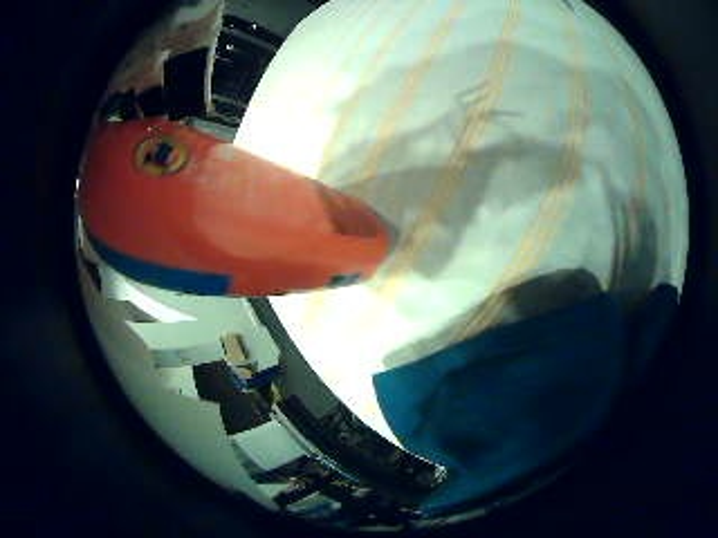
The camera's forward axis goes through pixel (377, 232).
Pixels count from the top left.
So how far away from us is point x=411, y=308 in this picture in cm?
10.9 cm
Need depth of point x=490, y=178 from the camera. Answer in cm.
8.9 cm
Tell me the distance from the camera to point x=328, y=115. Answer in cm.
18.1 cm
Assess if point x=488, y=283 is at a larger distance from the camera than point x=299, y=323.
no
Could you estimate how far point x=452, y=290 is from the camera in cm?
9.6 cm
